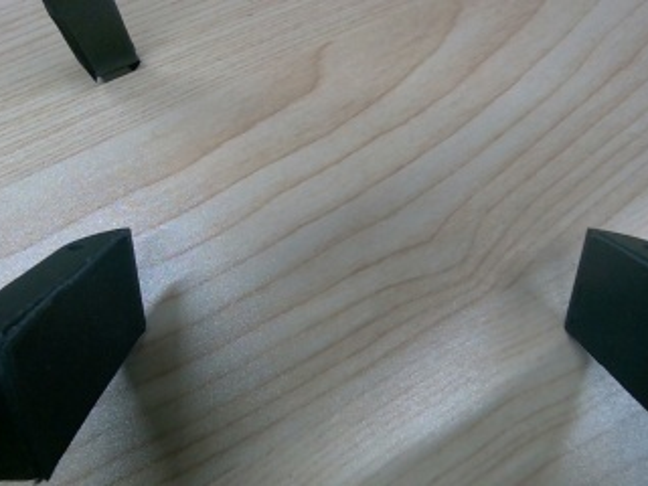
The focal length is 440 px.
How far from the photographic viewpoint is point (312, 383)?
0.133 m

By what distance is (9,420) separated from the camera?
0.202 ft

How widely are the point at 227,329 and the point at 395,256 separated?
6.2 centimetres

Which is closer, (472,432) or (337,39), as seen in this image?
(472,432)

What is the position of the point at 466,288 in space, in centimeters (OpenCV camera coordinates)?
(4.8, 1.5, 14.8)

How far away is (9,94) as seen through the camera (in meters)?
0.175

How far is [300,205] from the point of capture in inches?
6.29

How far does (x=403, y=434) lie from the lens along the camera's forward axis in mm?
128

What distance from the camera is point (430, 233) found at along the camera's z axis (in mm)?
157

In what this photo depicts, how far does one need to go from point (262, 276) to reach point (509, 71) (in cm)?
13.4

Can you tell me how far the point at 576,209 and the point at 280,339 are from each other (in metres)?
0.118

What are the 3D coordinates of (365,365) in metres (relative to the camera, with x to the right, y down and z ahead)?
(0.013, 0.038, 0.136)

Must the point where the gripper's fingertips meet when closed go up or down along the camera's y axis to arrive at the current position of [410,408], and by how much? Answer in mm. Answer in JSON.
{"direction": "down", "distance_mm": 43}

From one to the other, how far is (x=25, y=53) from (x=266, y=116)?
0.109 m

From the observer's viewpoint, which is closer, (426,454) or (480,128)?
(426,454)

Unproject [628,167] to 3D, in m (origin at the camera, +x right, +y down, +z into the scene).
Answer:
(0.119, -0.030, 0.172)

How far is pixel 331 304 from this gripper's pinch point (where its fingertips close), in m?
0.035

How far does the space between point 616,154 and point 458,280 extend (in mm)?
89

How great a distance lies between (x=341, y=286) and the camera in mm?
147

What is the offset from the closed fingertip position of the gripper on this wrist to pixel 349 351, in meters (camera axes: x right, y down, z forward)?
(-0.001, 0.027, 0.025)

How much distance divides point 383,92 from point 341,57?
0.098 ft

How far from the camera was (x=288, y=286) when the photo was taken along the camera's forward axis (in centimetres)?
14.6

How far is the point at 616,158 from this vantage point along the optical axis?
0.174 metres

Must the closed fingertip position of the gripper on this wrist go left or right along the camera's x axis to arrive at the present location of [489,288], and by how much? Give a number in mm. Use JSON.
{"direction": "right", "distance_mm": 47}
